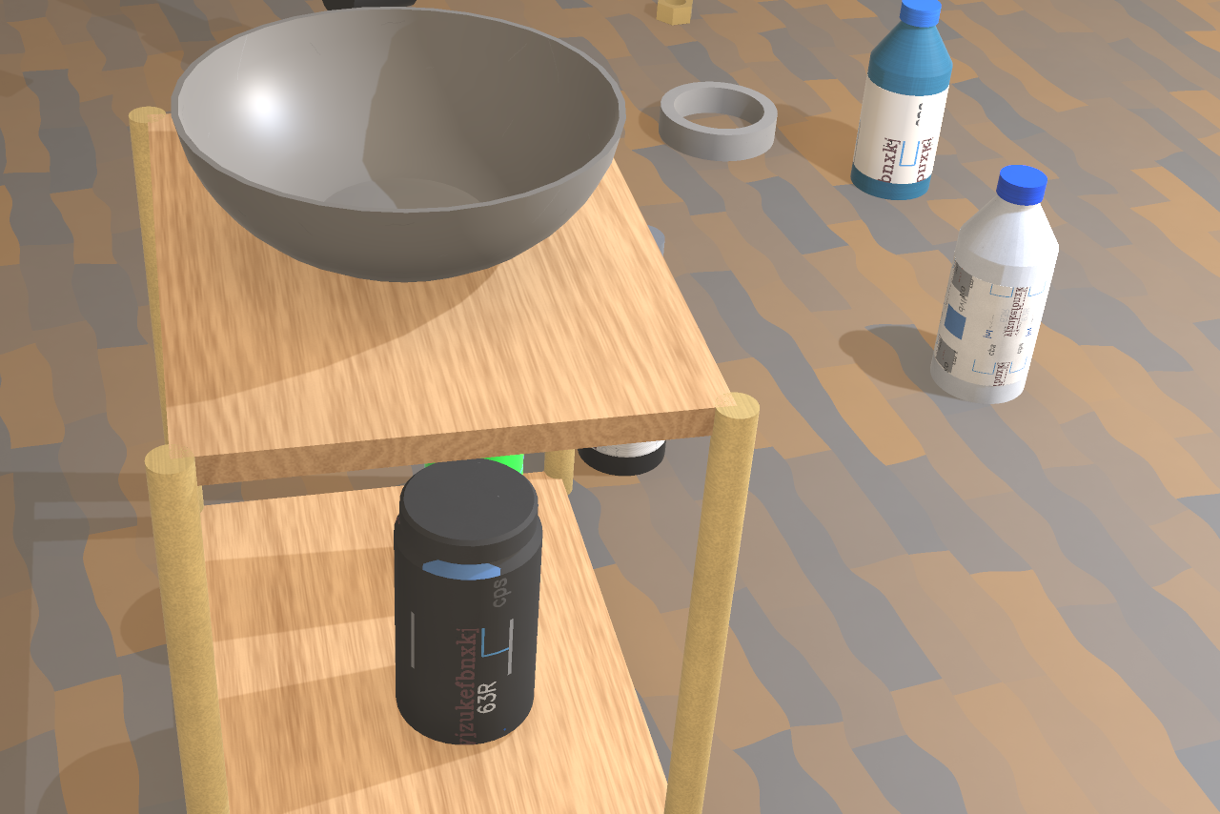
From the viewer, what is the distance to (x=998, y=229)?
43.57 inches

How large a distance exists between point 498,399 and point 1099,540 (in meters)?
0.514

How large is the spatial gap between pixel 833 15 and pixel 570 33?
265mm

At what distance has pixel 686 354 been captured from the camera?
2.365ft

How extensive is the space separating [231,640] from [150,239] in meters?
0.216

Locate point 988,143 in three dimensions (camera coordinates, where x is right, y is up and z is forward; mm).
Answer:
(323, 225, 1480)

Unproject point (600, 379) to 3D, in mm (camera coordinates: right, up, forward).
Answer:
(-4, 11, 702)

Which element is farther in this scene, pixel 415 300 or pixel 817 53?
pixel 817 53

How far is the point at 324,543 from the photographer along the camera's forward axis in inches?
39.03

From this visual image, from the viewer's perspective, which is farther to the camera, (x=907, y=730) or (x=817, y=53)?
(x=817, y=53)

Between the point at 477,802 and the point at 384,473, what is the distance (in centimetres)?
28.0

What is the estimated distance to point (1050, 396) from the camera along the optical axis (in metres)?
1.181

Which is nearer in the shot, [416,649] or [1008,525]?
[416,649]

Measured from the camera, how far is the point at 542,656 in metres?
0.930

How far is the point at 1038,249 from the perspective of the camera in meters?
1.107

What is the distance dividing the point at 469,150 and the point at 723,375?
0.393m

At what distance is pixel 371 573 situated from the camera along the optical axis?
0.974 metres

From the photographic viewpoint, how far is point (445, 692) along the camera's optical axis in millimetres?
846

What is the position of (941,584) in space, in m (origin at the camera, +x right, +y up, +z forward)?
(0.195, -0.104, 1.018)

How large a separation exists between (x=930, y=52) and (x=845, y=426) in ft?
1.155

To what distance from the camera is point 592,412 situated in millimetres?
684

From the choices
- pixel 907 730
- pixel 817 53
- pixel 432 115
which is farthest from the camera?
pixel 817 53

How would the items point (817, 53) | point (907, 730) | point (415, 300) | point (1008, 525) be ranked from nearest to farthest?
point (415, 300)
point (907, 730)
point (1008, 525)
point (817, 53)
